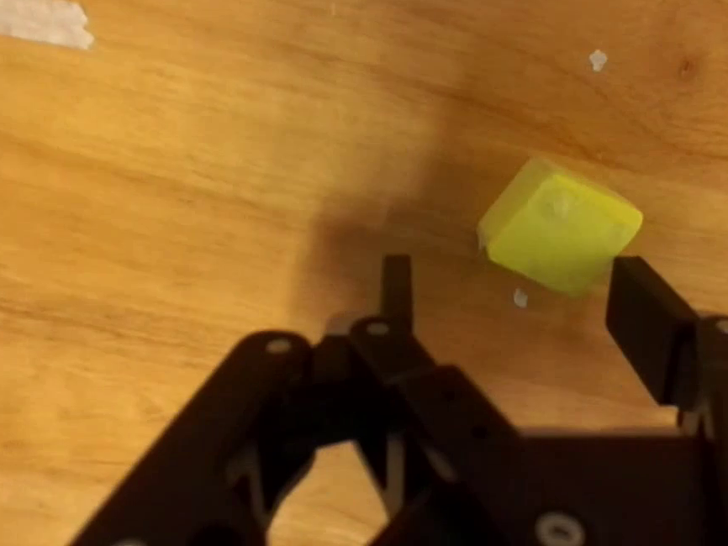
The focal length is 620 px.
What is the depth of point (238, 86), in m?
0.19
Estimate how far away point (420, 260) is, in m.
0.20
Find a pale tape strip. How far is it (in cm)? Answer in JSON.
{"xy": [22, 15], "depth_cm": 18.8}
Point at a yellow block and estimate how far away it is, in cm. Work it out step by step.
Location: (563, 231)
Endpoints: (532, 280), (582, 177)
Apparent span = sqrt((582 - 532)^2 + (280 - 177)^2) = 114 px
True span ≈ 3.3 cm
Depth = focal length * true span / apparent span = 620 * 3.3 / 114 = 17.9 cm
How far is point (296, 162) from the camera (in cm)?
19.5
